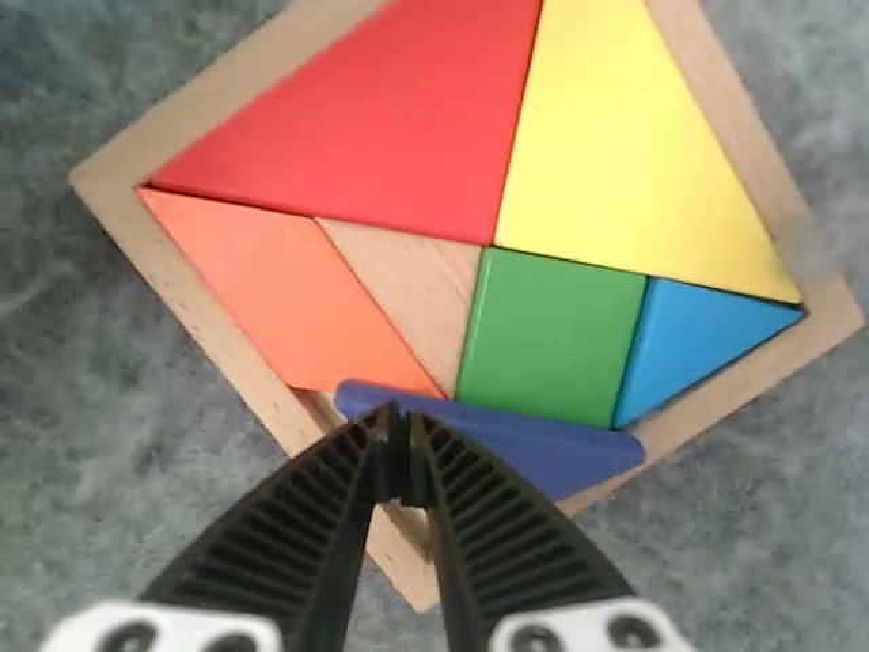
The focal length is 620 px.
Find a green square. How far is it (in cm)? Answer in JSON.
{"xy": [553, 322], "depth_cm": 13.1}
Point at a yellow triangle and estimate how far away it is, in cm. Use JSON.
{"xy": [622, 182], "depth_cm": 12.8}
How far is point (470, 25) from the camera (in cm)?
12.1
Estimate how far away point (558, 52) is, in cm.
12.3
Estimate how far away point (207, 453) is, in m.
0.144
